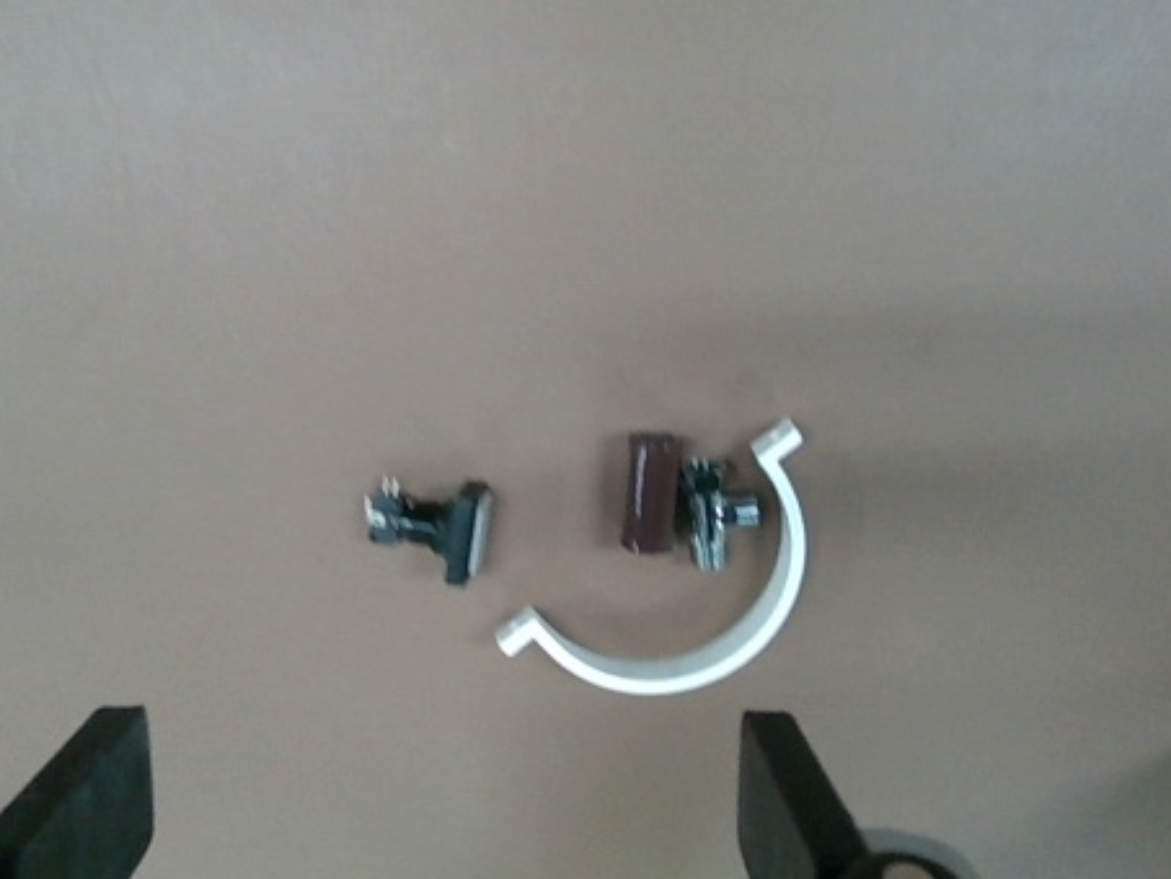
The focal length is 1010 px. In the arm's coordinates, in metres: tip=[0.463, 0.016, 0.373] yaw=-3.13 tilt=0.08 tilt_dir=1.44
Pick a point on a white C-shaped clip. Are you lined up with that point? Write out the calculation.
White C-shaped clip: at (639, 676)
Going straight down, the gripper lands at: (496, 389)
Offset right in the picture ≈ 0.077 m
Offset up in the picture ≈ -0.161 m
Picture right, in the arm's axes = (cos(yaw), sin(yaw)) = (cos(-3.13), sin(-3.13)) = (-1.000, -0.012)
Picture up, in the arm's axes = (-sin(yaw), cos(yaw)) = (0.012, -1.000)
Move = offset right × picture right + offset up × picture up = 0.077 × (-1.000, -0.012) + (-0.161) × (0.012, -1.000) = (-0.079, 0.160) m
New position = tip + move = (0.463, 0.016) + (-0.079, 0.160) = (0.384, 0.176) m
Distance to move = √((-0.079)² + 0.160²) = 0.178 m
Lined up (within 0.02 m)? 0.178 ≥ 0.02, so no
